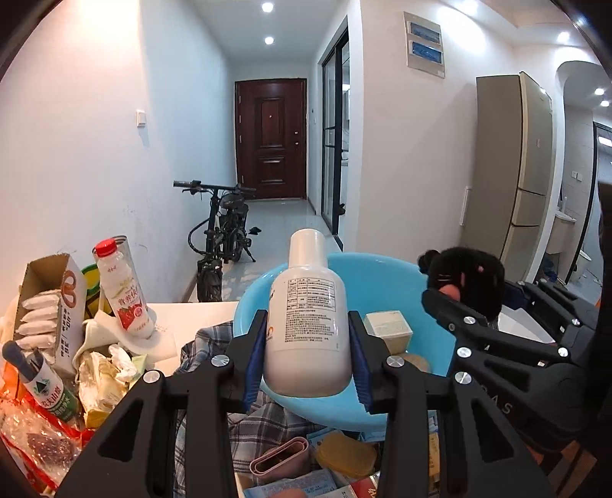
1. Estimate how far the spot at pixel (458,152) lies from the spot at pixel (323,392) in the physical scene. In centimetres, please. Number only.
182.7
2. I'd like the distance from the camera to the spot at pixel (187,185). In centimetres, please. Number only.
106.7
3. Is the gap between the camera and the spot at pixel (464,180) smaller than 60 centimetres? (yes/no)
no
